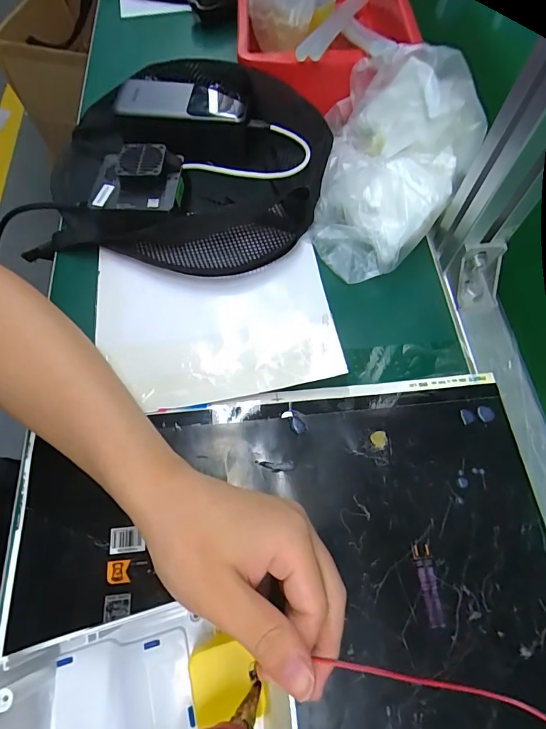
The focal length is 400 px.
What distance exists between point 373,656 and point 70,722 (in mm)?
175

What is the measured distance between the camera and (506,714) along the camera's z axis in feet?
0.770

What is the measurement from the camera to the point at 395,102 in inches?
13.66

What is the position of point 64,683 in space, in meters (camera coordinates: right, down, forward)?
(-0.119, 0.181, 0.229)

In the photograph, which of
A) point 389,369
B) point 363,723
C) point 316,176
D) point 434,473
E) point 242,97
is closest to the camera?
point 363,723

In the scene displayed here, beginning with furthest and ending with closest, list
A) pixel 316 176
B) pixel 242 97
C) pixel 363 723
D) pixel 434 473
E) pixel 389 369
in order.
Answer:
pixel 242 97
pixel 316 176
pixel 389 369
pixel 434 473
pixel 363 723

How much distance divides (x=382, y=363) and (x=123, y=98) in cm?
35.0

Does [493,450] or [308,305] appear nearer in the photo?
[493,450]

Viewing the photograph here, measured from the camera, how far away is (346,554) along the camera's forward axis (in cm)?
26.8

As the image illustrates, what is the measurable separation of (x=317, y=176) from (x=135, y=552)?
1.105 feet

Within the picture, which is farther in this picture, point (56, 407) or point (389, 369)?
point (389, 369)

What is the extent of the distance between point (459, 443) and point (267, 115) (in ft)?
1.104

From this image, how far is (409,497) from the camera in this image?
0.929 ft

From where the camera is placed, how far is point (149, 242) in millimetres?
377

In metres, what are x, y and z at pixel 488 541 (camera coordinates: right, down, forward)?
(0.145, 0.119, 0.271)

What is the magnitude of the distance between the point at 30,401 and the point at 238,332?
0.157m

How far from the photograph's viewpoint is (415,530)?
274 mm

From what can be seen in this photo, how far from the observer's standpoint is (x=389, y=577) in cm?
26.2

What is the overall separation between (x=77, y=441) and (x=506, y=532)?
0.283 m

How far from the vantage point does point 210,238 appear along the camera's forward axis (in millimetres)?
366

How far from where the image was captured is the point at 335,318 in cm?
34.1

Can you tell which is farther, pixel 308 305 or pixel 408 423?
pixel 308 305

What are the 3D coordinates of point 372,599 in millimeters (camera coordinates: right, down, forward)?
(63, 150, 257)
